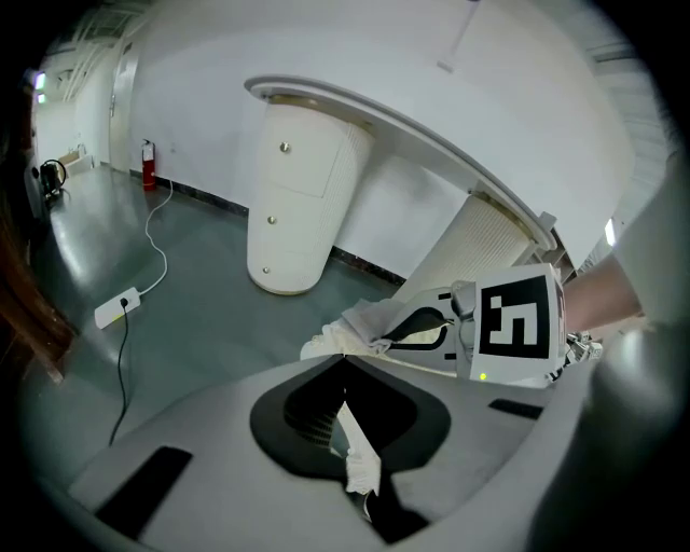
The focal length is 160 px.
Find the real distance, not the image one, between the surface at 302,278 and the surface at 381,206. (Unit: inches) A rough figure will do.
24 in.

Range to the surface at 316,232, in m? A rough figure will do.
0.58 m.

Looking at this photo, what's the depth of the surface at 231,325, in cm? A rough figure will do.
55 cm.

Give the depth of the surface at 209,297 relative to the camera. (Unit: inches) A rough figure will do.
23 in.

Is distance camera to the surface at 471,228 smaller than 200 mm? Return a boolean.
False

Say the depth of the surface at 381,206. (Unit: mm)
887 mm.

